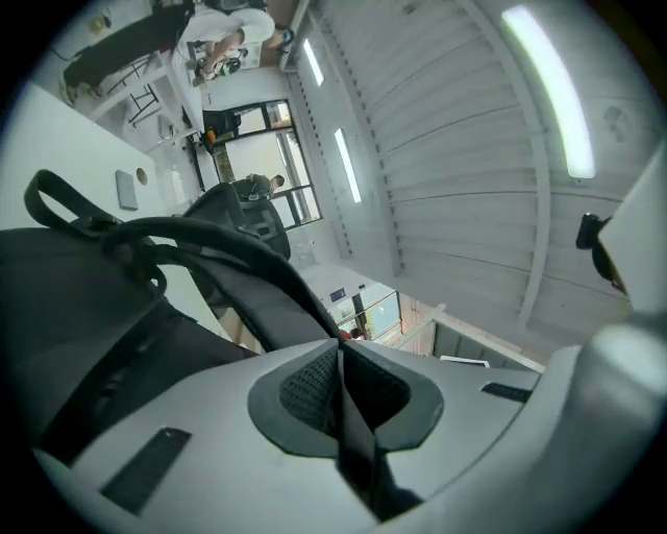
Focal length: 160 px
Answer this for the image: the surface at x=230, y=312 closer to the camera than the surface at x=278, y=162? Yep
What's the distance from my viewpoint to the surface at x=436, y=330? ~102 centimetres
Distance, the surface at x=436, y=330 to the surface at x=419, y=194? ~165 centimetres
